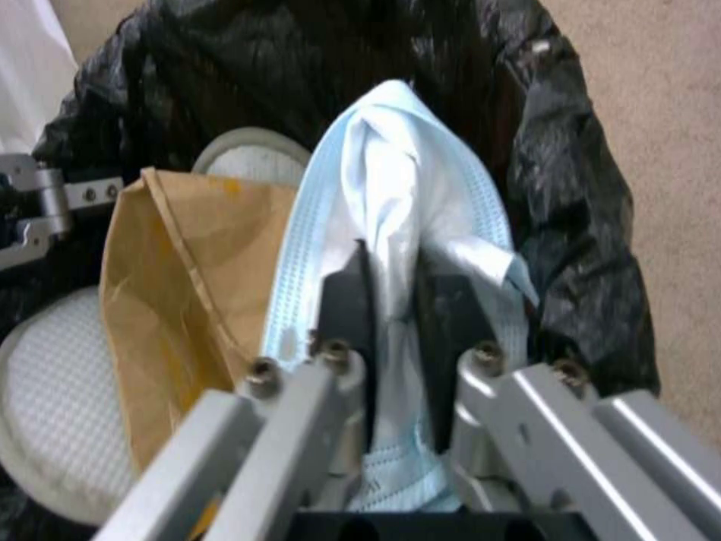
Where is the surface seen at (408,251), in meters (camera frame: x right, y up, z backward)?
(0.015, 0.004, -0.117)

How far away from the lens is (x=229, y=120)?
0.23 meters

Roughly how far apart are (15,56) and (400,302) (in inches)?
21.19

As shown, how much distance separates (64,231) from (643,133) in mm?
721

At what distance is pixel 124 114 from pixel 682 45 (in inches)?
33.17

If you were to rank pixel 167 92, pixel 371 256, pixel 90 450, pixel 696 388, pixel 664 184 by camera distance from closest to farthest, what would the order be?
pixel 371 256, pixel 90 450, pixel 167 92, pixel 696 388, pixel 664 184

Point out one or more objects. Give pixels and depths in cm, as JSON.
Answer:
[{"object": "crumpled pale-blue face mask", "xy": [393, 196], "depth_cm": 11.9}]

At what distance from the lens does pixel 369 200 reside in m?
0.12

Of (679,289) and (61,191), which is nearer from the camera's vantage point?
(61,191)

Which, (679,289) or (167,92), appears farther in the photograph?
(679,289)

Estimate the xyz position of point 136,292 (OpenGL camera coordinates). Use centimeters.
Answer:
(-12.8, -0.9, -21.2)

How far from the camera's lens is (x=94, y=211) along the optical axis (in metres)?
0.21

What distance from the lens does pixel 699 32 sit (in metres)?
0.64

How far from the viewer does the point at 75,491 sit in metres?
0.17

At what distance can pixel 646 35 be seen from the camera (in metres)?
0.66

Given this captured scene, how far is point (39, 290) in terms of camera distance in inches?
7.71

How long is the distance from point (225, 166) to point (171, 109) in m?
0.04

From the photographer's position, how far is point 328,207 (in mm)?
140
